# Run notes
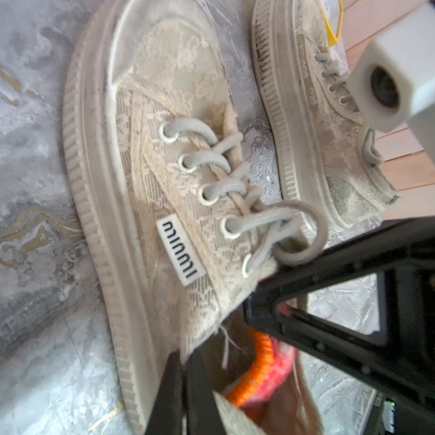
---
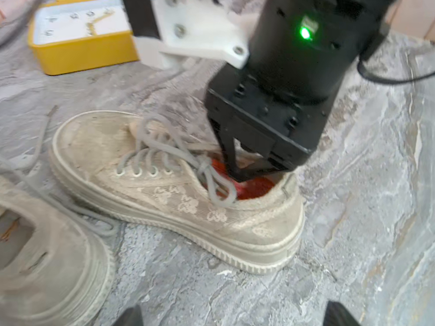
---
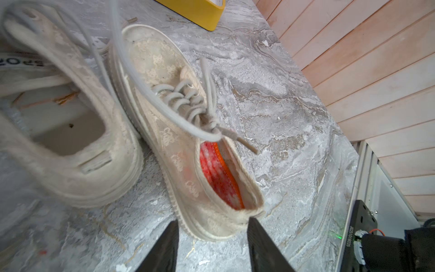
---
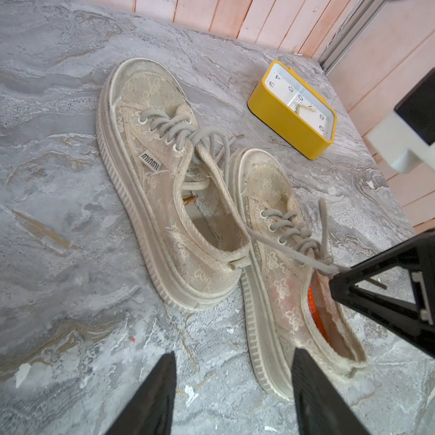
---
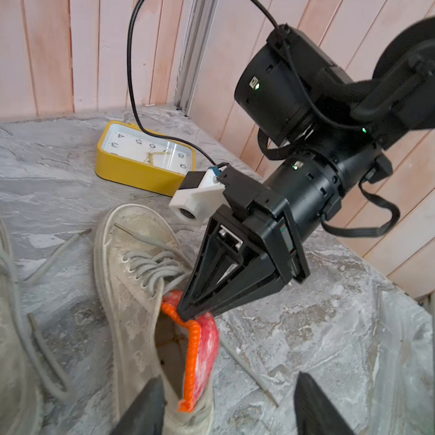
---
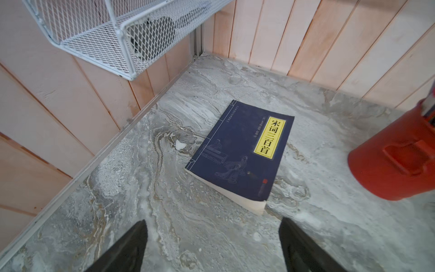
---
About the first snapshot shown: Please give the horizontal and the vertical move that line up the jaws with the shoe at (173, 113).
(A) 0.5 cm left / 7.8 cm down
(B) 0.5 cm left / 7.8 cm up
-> (B)
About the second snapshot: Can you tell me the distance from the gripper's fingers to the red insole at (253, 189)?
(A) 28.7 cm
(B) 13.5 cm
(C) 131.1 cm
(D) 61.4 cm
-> (B)
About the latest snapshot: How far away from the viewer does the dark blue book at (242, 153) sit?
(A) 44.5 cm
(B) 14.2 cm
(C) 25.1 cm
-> (C)
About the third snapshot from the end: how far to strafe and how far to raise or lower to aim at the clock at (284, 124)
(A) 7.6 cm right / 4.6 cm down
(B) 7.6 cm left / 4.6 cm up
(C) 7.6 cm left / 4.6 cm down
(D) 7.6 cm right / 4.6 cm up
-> (D)
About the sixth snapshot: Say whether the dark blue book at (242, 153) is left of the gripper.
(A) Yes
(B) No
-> (B)
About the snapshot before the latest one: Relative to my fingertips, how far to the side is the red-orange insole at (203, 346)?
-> 1.9 cm left
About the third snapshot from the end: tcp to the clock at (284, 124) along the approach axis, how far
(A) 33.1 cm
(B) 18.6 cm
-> (A)
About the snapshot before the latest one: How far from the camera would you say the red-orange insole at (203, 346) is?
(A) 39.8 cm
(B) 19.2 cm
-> (B)
